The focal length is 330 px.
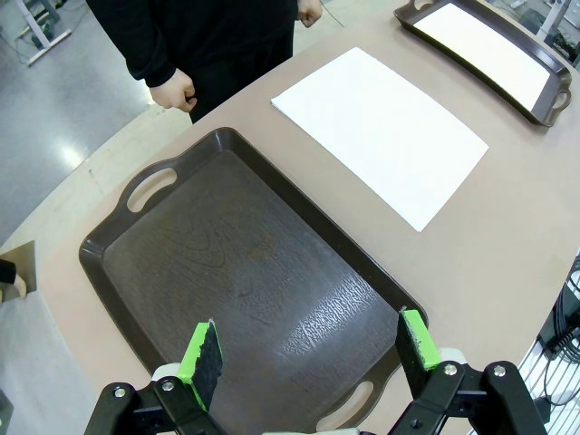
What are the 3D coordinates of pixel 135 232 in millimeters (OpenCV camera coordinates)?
(-215, 14, 423)

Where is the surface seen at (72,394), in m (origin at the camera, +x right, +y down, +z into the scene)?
(-0.996, 0.795, 1.119)

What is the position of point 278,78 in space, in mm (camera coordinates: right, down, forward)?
(-17, -244, 519)

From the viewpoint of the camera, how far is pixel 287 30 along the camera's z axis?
67.2 cm

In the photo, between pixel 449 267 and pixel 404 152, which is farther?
pixel 404 152

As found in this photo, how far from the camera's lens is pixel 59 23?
2180mm

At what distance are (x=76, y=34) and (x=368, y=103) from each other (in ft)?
9.43

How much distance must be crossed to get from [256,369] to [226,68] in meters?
0.61

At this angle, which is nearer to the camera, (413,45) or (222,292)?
(222,292)

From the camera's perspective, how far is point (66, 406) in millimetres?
1096

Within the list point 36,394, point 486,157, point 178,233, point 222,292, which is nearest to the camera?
point 222,292

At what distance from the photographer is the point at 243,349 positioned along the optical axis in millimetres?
367

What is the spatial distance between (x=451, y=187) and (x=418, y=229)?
0.09 meters

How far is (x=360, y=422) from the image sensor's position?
304 mm

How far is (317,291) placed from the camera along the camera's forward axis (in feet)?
1.28

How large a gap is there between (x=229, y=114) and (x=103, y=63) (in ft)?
6.74

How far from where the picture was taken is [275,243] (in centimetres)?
41.2

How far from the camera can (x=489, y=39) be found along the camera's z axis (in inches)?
22.12

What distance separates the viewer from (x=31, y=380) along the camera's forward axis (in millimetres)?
1128

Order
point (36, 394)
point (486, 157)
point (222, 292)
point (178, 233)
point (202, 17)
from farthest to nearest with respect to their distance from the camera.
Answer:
point (36, 394), point (202, 17), point (486, 157), point (178, 233), point (222, 292)

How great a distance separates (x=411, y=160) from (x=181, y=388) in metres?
0.45

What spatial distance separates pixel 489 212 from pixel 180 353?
0.47 meters
